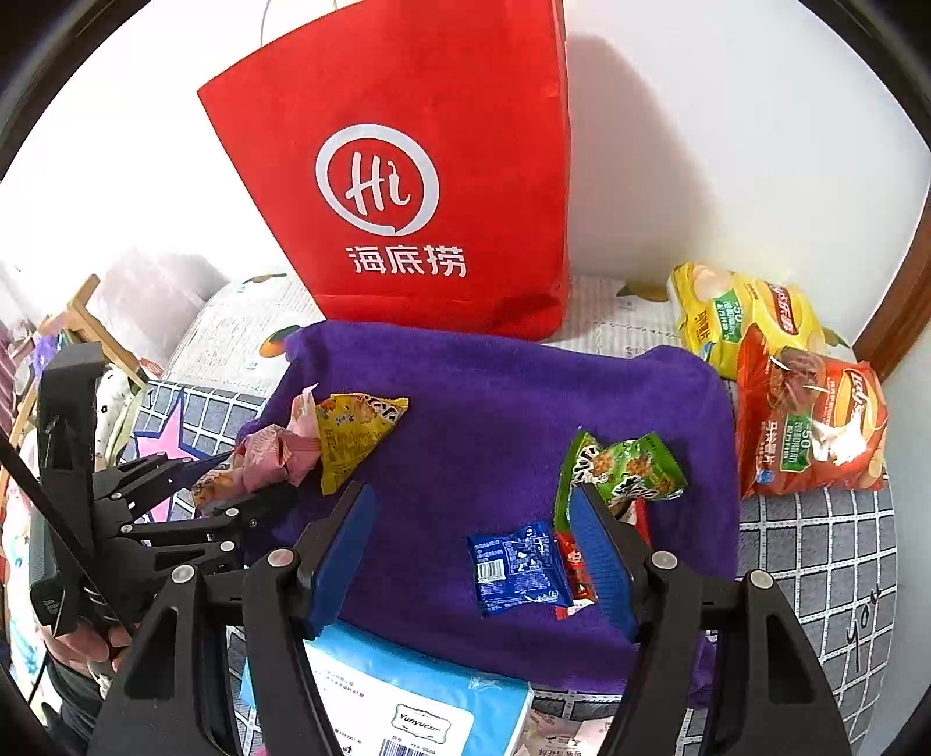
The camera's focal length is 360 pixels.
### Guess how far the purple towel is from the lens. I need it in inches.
10.0 inches

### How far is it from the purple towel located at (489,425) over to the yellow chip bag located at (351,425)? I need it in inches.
3.8 inches

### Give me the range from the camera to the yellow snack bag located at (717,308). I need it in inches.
8.9 inches

